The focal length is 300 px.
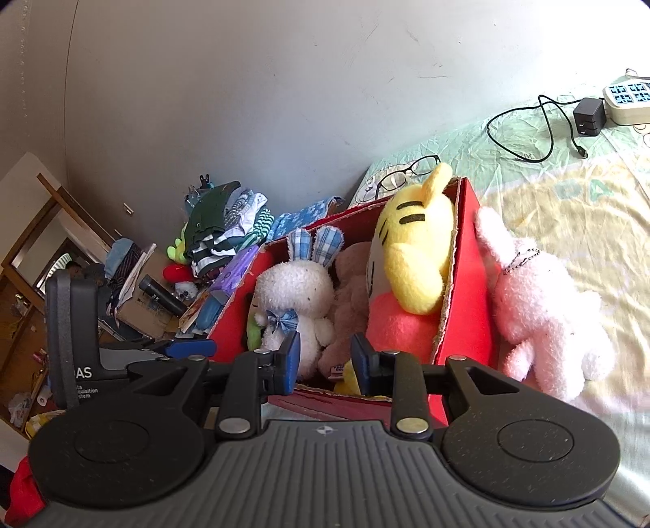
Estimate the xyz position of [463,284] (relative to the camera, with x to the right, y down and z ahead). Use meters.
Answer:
(0.086, 0.013, 0.179)

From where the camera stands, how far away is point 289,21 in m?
0.504

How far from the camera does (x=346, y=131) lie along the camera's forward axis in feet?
2.302

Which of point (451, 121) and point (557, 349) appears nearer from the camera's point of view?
point (557, 349)

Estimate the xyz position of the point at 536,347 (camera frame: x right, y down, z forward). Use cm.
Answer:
(15.6, 6.2, 18.2)

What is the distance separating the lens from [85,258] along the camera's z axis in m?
3.022

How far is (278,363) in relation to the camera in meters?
0.102

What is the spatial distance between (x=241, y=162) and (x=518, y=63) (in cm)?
83.2

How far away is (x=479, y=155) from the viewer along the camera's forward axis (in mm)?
459

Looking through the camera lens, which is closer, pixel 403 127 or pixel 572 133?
pixel 572 133

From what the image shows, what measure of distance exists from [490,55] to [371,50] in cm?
24.5

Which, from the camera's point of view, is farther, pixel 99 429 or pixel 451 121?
pixel 451 121

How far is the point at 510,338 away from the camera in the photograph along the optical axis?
0.666ft

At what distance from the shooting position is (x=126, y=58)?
0.675 m

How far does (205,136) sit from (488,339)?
0.976 metres

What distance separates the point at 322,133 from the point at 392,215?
614 millimetres

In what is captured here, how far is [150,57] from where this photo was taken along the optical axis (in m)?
0.659
